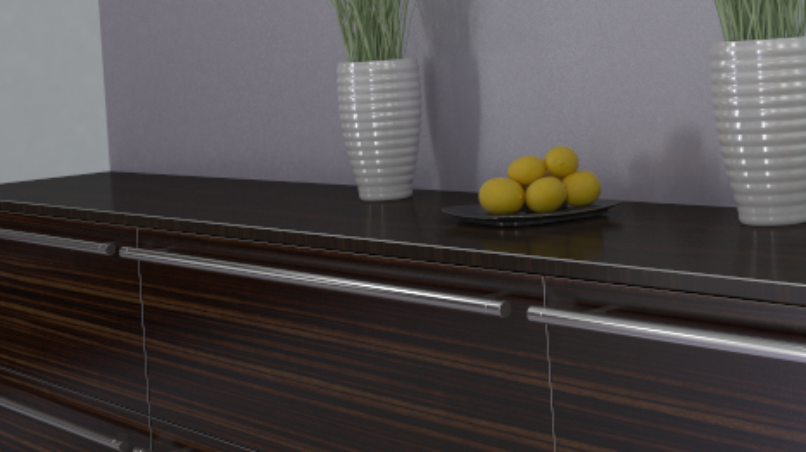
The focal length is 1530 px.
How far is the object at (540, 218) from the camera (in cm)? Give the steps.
Opposite edges: (442, 212), (614, 206)
Physical size ≈ 25.7 cm
Size in the image = √((614 - 442)² + (212 - 206)²) = 172 px
Depth = focal length · physical size / size in the image = 1530 · 25.7 / 172 = 228.6 cm
